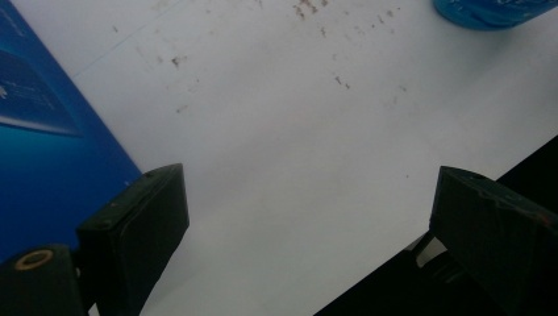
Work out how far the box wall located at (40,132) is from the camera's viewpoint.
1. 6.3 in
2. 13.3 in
1. 6.3 in
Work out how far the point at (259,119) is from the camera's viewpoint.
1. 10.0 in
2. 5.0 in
1. 10.0 in
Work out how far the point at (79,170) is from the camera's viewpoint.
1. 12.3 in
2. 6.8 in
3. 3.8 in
2. 6.8 in
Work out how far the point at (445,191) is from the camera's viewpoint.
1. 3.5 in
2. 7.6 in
1. 3.5 in
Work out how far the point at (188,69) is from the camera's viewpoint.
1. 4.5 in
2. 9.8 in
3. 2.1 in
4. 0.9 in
2. 9.8 in
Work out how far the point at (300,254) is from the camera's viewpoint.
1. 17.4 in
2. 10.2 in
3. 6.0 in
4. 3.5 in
2. 10.2 in
